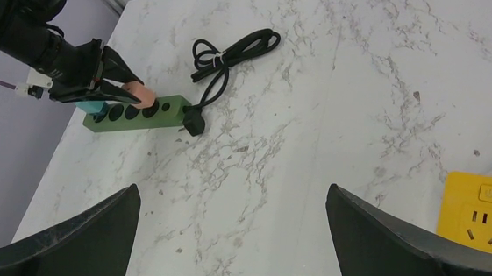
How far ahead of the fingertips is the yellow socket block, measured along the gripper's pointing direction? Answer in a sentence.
The approach-axis offset between the TCP and the yellow socket block is 1.6 in.
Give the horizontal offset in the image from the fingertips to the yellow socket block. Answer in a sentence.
For the fingers to line up with the yellow socket block, the hand should shift 7.2 in right.
